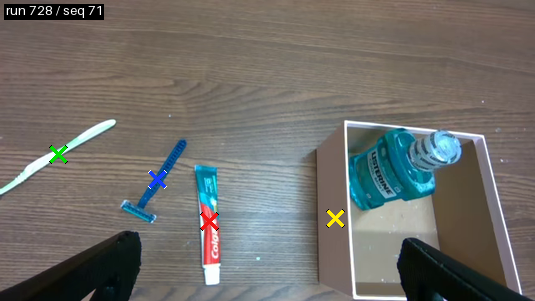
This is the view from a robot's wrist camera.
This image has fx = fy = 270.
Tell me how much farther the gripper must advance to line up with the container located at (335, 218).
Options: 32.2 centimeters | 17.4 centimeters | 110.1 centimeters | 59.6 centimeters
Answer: 17.4 centimeters
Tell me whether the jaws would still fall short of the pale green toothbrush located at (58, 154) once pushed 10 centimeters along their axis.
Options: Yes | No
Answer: Yes
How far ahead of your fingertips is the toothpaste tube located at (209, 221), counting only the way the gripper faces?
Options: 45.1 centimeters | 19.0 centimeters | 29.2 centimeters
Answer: 19.0 centimeters
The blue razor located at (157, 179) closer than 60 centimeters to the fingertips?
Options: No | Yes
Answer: Yes
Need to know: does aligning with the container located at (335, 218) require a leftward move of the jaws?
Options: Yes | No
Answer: No
